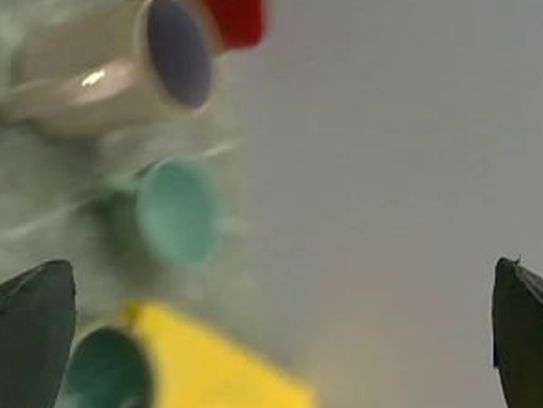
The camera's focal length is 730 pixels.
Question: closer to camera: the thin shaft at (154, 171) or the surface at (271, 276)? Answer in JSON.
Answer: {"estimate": null}

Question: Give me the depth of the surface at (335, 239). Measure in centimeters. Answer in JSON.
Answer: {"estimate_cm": 71.6}

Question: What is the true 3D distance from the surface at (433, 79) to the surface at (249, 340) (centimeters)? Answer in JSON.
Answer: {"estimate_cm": 31.1}

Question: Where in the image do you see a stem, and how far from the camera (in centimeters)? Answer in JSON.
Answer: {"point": null, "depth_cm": null}

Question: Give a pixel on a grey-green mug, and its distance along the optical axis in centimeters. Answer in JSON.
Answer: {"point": [103, 396], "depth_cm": 49.8}

